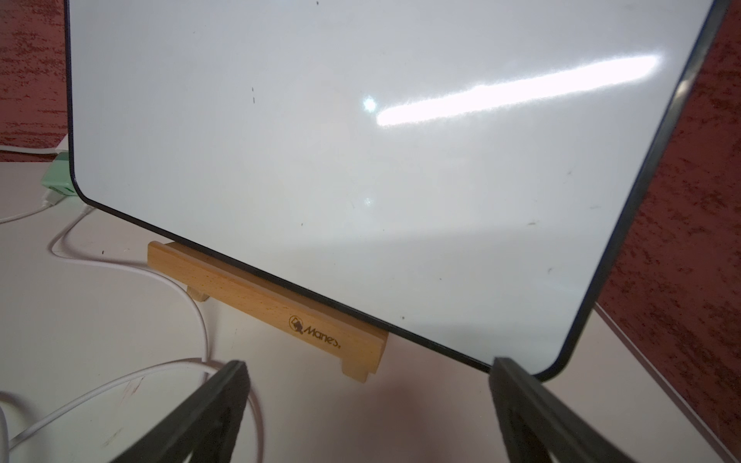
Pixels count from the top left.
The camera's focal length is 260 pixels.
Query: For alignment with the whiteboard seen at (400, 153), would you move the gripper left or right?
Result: Right
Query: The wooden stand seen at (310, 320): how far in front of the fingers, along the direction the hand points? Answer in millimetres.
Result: About 60 millimetres
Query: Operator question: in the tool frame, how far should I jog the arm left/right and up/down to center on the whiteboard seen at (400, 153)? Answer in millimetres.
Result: Right: 19 millimetres and up: 56 millimetres
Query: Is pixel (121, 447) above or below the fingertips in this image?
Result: Below
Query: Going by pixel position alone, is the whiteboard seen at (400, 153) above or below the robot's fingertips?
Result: Above
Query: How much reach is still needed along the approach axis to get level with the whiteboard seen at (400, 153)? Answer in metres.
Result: About 0.092 metres
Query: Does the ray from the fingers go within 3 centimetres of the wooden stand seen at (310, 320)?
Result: No
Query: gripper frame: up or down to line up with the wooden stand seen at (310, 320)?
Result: Down
